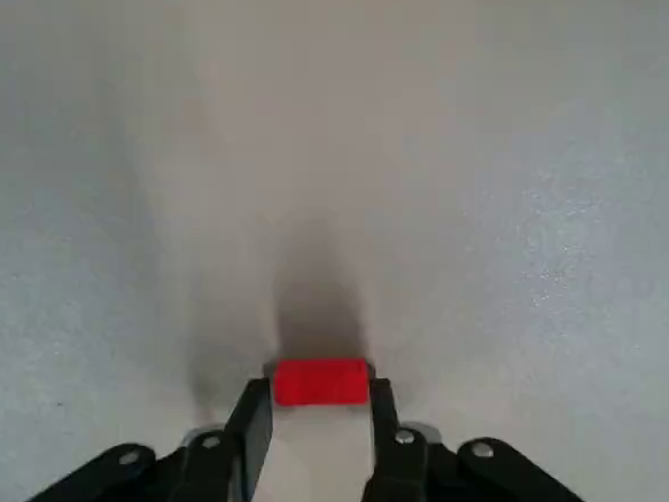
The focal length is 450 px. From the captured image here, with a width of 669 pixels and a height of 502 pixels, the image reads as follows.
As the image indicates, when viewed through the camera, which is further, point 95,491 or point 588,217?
point 588,217

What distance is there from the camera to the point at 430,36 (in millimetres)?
139

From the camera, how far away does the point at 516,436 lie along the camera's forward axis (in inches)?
6.51

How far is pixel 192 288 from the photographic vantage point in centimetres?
15.5

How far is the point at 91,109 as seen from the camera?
0.14 metres

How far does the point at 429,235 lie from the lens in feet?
0.50

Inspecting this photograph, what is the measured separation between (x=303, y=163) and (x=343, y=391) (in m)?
0.08

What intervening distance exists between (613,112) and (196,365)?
167 millimetres

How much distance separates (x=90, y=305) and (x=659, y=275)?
7.89 inches

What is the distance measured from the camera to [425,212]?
0.493 ft

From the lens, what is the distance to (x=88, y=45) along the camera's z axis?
0.14m

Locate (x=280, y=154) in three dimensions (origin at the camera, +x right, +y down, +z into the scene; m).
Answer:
(-0.018, -0.032, 0.147)

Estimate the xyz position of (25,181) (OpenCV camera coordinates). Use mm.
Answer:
(-101, -23, 148)

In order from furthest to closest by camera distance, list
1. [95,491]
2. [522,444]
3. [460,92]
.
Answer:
[522,444]
[460,92]
[95,491]

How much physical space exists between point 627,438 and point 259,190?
16.5 cm

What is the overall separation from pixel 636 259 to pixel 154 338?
17.2 centimetres

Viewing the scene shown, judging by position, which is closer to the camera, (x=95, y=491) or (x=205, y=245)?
(x=95, y=491)

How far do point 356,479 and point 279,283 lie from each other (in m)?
0.08

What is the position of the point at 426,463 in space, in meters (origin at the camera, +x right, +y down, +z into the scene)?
(0.021, 0.048, 0.099)

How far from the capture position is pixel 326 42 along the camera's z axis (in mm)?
140

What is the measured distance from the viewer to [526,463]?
97 millimetres

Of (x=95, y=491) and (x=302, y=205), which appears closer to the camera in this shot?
(x=95, y=491)

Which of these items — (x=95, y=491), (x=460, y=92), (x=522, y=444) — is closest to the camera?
(x=95, y=491)
